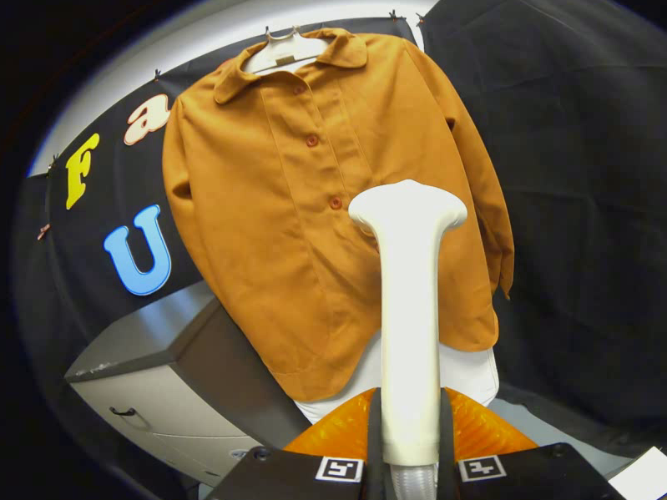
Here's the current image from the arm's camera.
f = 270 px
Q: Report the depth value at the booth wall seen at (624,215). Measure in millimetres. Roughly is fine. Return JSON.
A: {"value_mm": 326}
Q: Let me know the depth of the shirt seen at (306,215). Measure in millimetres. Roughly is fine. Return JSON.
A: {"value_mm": 343}
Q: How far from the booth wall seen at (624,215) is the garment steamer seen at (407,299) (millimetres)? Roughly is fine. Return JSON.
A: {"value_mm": 606}
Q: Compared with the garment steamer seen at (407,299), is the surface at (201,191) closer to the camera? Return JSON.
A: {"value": false}
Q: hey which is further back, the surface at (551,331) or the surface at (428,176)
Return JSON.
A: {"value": "surface at (551,331)"}
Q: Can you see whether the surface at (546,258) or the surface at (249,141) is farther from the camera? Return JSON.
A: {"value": "surface at (546,258)"}
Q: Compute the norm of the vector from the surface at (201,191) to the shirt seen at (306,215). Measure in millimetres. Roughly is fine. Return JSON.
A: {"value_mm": 157}
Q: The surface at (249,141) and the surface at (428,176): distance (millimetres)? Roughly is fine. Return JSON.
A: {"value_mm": 245}
